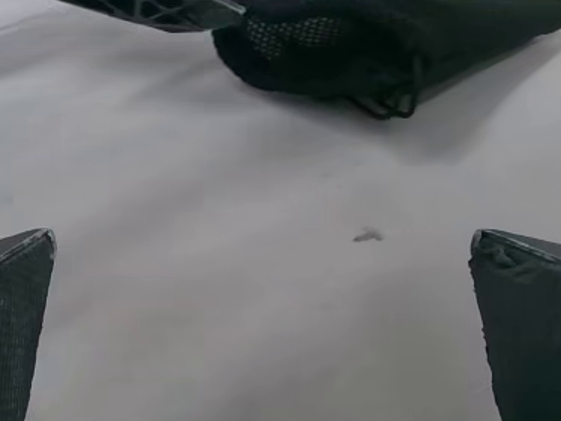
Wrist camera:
### Depth reading at the spot at 146,125 in m?
0.224 meters

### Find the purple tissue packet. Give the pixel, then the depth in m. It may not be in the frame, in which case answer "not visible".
not visible

### What is the Euclidean distance between the spot at 315,86 and the spot at 188,179 in m?
0.067 meters

